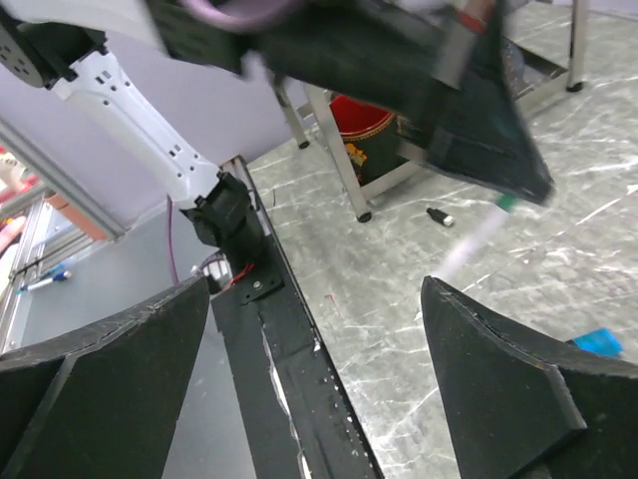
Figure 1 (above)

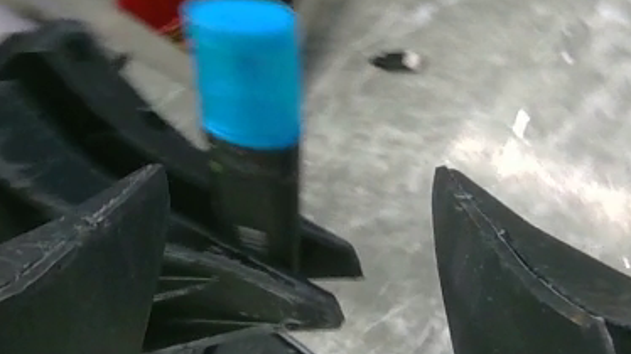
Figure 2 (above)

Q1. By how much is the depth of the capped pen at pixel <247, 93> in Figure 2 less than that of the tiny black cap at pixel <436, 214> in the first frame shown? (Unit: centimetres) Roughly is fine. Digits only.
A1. 38

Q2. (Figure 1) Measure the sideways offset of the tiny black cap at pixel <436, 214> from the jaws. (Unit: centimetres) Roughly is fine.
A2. 15 to the right

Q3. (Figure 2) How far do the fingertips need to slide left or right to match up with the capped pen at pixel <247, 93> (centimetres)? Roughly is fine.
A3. 1 to the left

